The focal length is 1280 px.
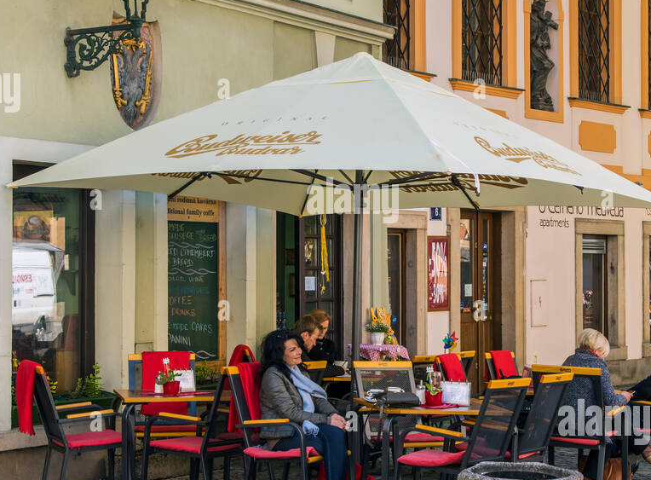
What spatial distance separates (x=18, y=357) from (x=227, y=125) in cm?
270

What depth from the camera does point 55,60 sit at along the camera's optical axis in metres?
9.73

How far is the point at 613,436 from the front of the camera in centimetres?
912

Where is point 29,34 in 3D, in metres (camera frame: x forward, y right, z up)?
(9.52, -2.19, 1.52)

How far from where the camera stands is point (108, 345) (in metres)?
10.3

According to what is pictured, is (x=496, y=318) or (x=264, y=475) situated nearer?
(x=264, y=475)

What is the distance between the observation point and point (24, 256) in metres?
9.64

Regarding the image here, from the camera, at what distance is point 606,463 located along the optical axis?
9310 mm

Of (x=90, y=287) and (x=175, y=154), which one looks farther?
(x=90, y=287)

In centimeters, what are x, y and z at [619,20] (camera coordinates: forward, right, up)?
(1816, 420, 314)

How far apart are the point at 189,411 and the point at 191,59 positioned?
3.14 metres

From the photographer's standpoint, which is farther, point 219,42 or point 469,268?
point 469,268

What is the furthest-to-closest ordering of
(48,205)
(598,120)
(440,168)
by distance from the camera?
(598,120), (48,205), (440,168)

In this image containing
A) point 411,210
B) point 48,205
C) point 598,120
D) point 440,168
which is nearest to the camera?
point 440,168

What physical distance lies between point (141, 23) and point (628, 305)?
35.0 feet

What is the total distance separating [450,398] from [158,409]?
2.06 meters

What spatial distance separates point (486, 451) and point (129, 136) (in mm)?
3239

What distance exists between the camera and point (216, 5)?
1116 cm

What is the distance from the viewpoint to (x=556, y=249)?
16954 millimetres

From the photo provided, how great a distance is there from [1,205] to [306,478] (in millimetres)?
3154

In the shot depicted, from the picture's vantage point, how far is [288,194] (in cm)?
1085

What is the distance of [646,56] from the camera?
61.4 ft

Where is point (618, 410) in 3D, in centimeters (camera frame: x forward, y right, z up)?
(922, 212, -124)
